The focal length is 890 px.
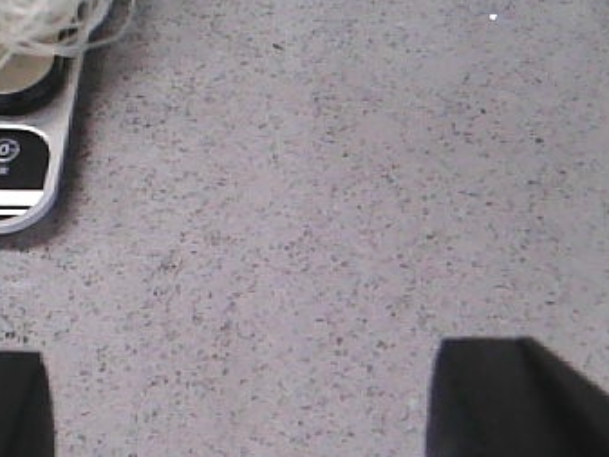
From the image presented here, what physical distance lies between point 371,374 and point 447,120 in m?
0.132

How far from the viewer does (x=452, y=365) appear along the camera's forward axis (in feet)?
0.351

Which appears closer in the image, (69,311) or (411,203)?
(69,311)

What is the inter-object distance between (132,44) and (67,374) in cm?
17.6

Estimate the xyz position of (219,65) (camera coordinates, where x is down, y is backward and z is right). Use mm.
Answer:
(-77, -416, -40)

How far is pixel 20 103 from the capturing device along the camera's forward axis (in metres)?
0.357

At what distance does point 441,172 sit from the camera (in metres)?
0.383

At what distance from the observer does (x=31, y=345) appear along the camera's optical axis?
32.5cm

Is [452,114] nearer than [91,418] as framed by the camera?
No

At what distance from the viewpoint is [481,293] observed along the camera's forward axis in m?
0.348

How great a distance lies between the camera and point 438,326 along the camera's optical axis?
33.9 cm

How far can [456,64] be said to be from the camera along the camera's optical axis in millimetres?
423

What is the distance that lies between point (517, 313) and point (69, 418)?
16.8 centimetres

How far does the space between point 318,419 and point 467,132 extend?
0.152 meters

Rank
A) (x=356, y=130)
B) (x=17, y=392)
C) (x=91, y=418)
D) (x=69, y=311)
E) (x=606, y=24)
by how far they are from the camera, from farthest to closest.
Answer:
(x=606, y=24), (x=356, y=130), (x=69, y=311), (x=91, y=418), (x=17, y=392)

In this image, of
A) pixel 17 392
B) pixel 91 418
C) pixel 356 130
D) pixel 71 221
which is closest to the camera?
pixel 17 392

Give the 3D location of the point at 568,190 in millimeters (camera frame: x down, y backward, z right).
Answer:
(-16, -380, 108)

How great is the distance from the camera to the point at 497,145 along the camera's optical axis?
39.4 cm

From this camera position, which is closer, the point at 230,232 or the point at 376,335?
the point at 376,335

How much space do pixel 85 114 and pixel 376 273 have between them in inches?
5.89

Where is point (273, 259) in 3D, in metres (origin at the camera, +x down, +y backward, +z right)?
(0.012, -0.352, -0.012)

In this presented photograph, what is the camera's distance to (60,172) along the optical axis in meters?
0.348

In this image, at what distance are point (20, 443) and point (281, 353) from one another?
0.237 m
